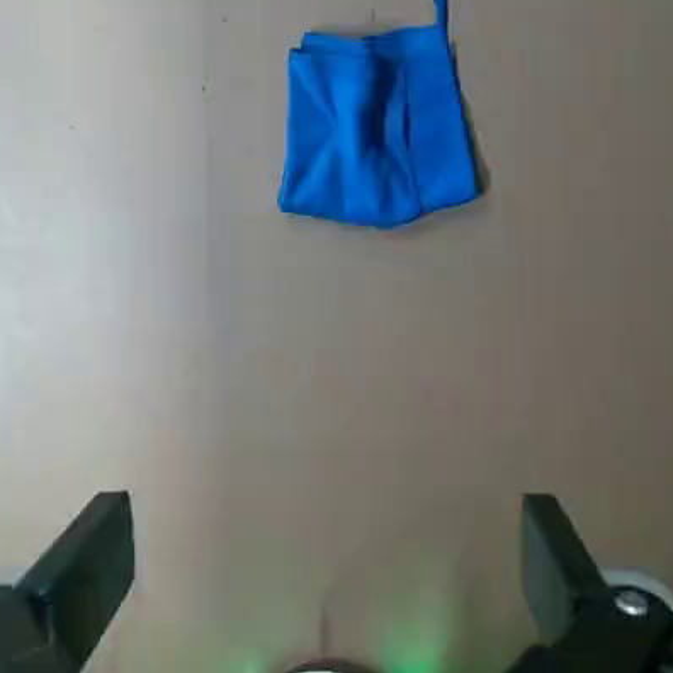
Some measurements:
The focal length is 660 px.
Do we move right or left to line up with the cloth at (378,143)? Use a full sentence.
The cloth at (378,143) is positioned to the gripper's right.
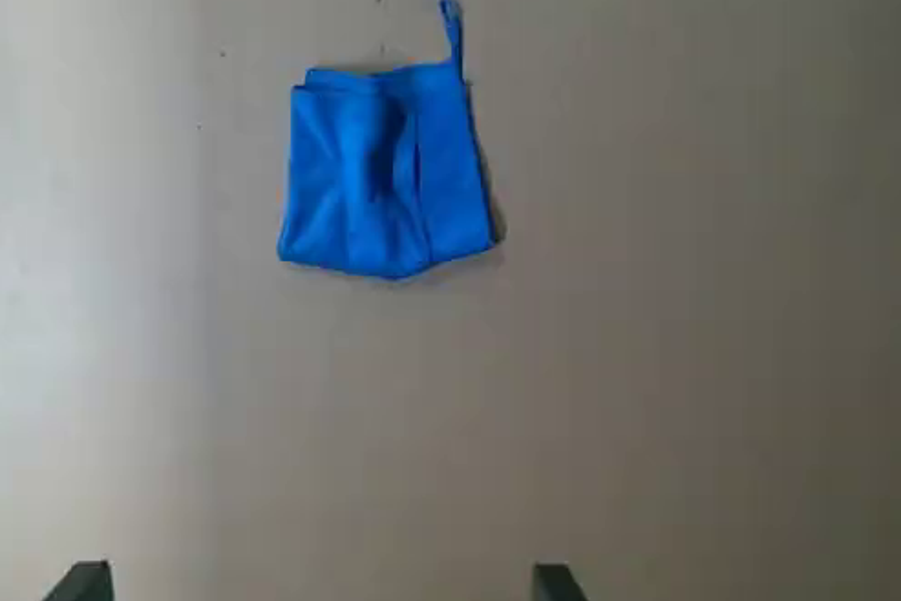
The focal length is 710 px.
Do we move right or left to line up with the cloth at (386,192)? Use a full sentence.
The cloth at (386,192) is positioned to the gripper's right.
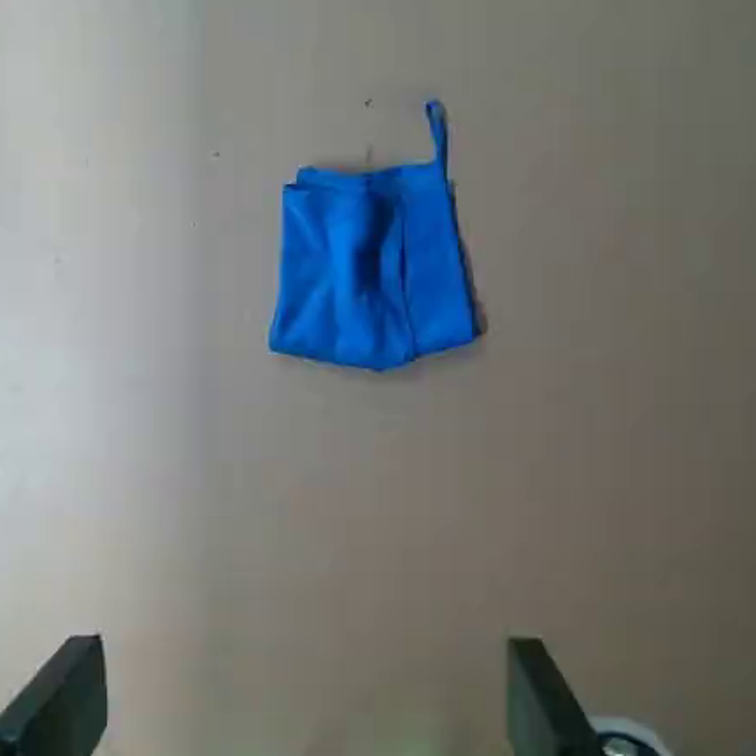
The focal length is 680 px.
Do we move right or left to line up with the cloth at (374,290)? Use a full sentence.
The cloth at (374,290) is positioned to the gripper's right.
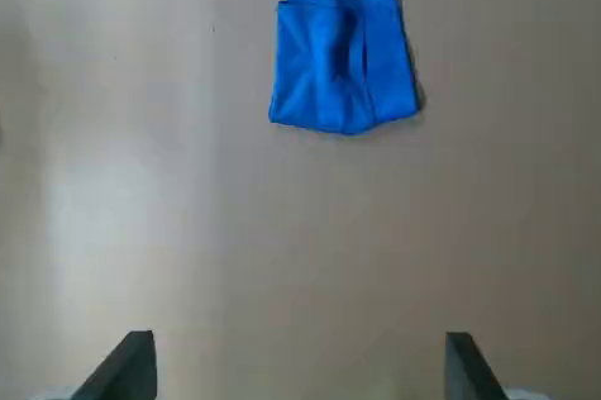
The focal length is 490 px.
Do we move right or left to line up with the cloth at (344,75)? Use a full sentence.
The cloth at (344,75) is positioned to the gripper's right.
